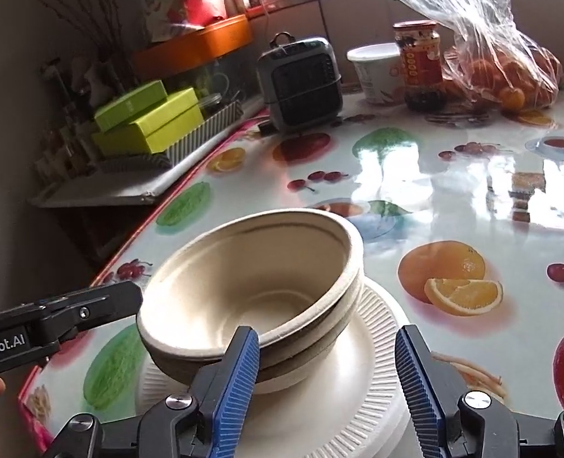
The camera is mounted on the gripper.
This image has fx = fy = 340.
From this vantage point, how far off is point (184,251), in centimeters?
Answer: 22.6cm
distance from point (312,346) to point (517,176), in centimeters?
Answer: 27.8cm
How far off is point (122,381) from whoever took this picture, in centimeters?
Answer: 24.6cm
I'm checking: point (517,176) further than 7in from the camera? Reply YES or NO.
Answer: YES
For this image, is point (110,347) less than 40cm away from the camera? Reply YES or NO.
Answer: YES
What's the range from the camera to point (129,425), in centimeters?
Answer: 7.2cm
